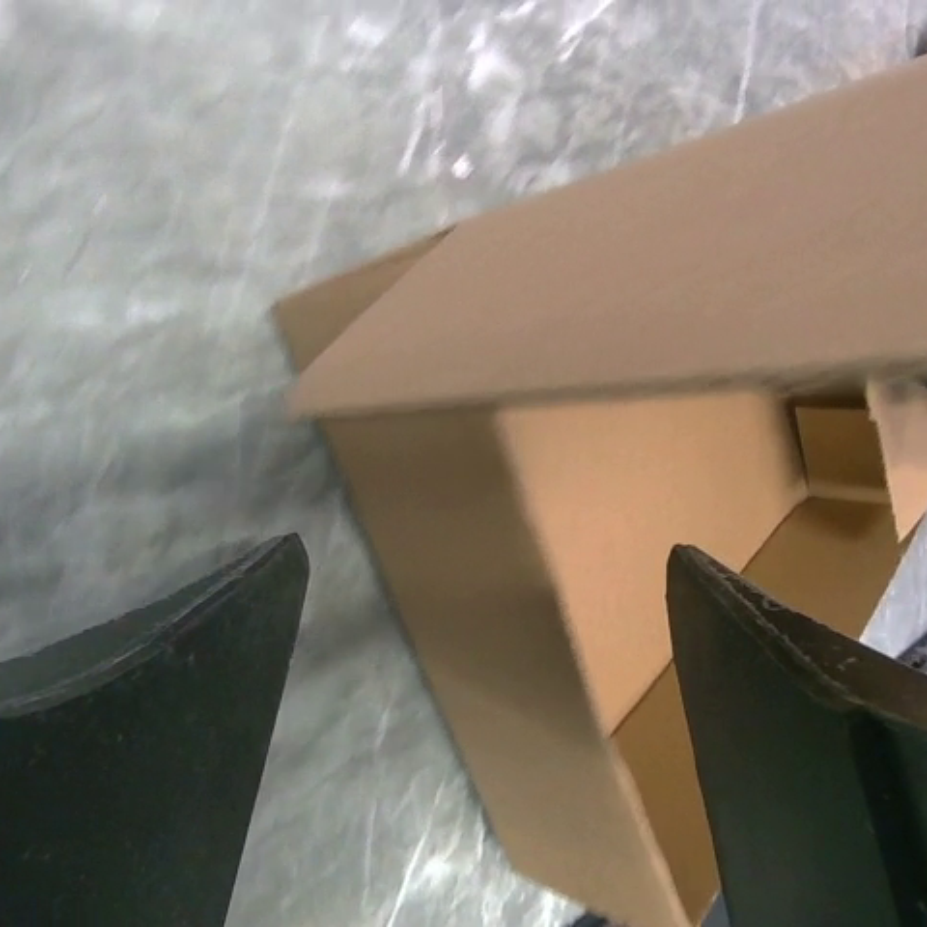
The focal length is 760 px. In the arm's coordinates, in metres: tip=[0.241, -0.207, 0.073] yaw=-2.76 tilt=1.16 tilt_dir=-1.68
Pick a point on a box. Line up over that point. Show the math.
Box: pixel (578, 452)
Spot straight below the gripper: (316, 546)
Error right in the picture ≈ 0.097 m
Error up in the picture ≈ 0.030 m
Picture right, in the arm's axes = (cos(yaw), sin(yaw)) = (cos(-2.76), sin(-2.76)) = (-0.928, -0.372)
Picture up, in the arm's axes = (-sin(yaw), cos(yaw)) = (0.372, -0.928)
Move = error right × picture right + error up × picture up = 0.097 × (-0.928, -0.372) + 0.030 × (0.372, -0.928) = (-0.079, -0.064) m
New position = tip + move = (0.241, -0.207) + (-0.079, -0.064) = (0.162, -0.271) m
Length of the move = √((-0.079)² + (-0.064)²) = 0.102 m
Lined up to begin with (within 0.02 m)? 0.102 ≥ 0.02, so no
